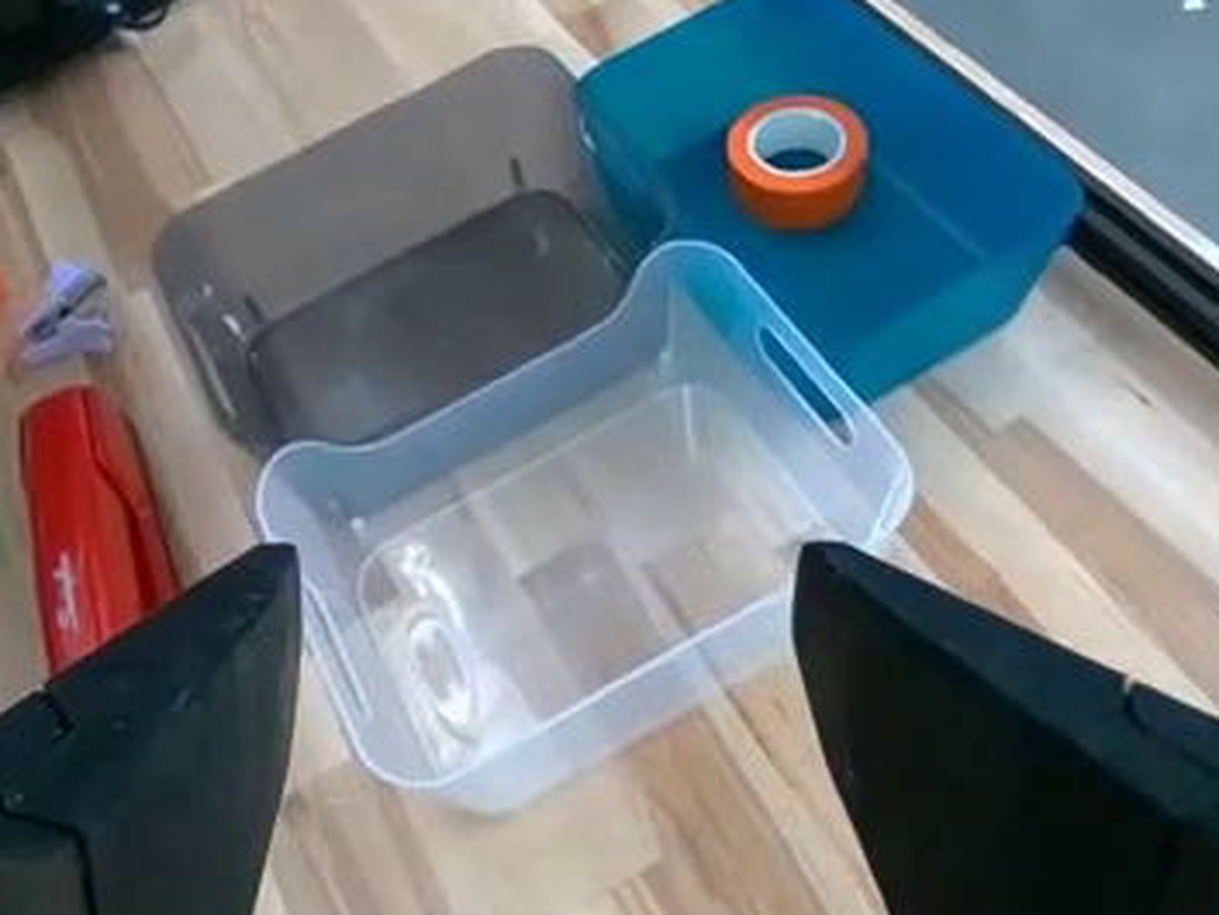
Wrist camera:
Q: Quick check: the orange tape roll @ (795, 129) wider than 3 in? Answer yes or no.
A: No.
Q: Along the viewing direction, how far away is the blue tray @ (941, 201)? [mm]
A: Approximately 490 mm.
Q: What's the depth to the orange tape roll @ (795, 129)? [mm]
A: 518 mm from the camera.
